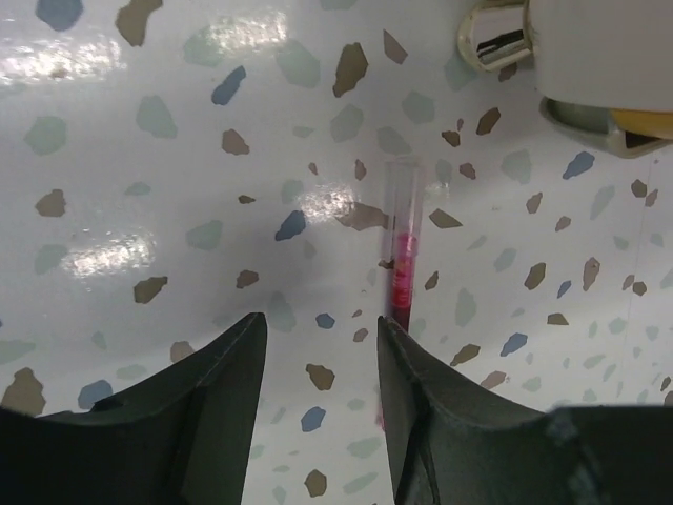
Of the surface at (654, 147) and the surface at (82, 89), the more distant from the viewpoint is the surface at (82, 89).
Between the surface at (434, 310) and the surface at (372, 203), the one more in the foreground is the surface at (372, 203).
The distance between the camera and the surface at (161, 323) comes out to 0.169 meters.
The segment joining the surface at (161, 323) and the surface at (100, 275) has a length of 0.030 meters.
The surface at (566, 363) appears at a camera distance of 0.255 meters.
